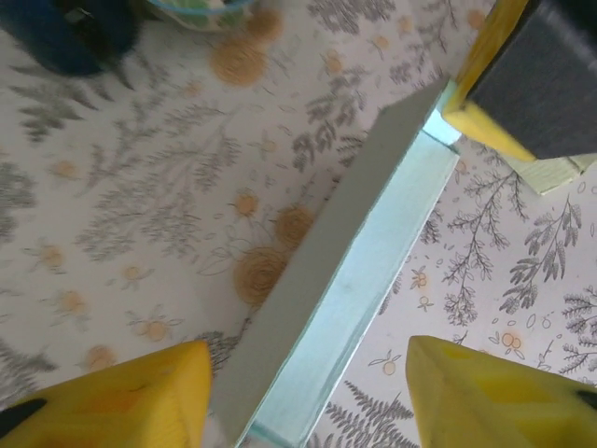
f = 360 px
Prompt: Please compare point 256,392 and point 344,346 and say which is nearer to the camera.
Response: It's point 256,392.

Prompt: Distance of point 150,78 from the lens (inches)?
Response: About 11.1 inches from the camera.

Prompt: I need to know: is point 196,299 over 14 inches from the camera?
Response: no

Prompt: Compute the depth of point 468,18 in camera coordinates. (in inches)
Response: It's about 12.5 inches away.

Prompt: Is the camera more than 7.7 inches away from point 93,273?
Response: yes

Prompt: How far into the scene is point 499,183, counting from the camera (inches)?
Response: Its depth is about 11.1 inches.

